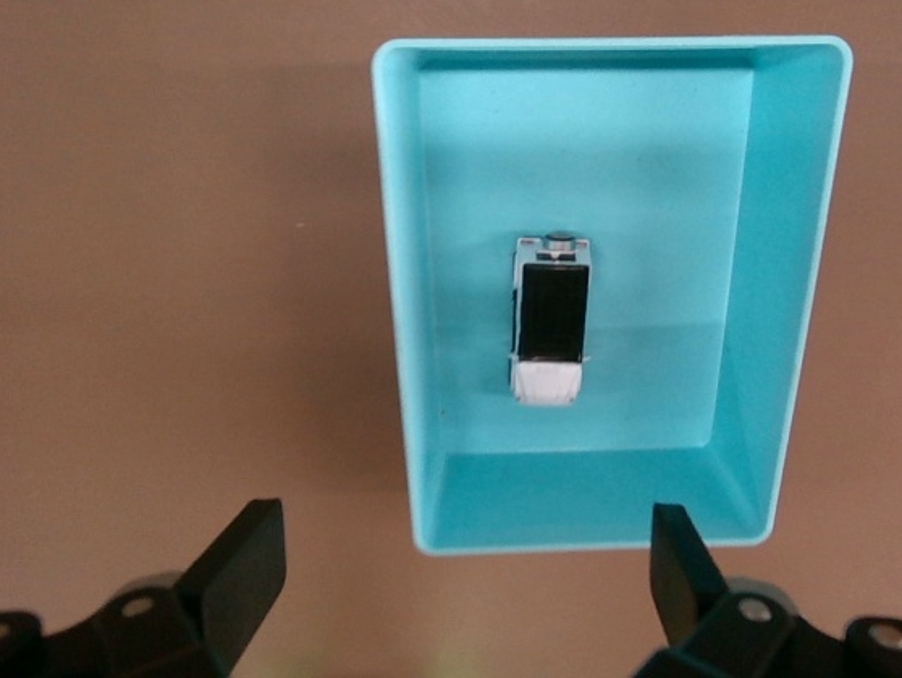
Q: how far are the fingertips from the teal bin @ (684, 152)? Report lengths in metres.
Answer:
Approx. 0.325 metres.
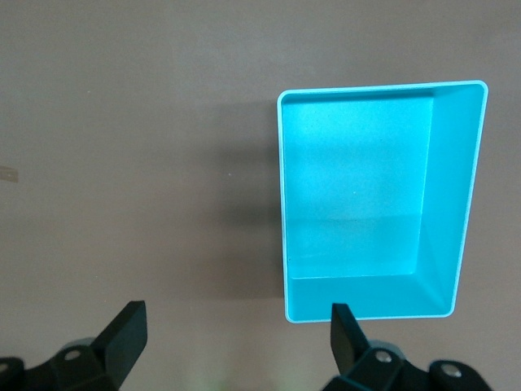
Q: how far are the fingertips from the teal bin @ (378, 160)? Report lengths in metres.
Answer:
Approx. 0.386 metres.
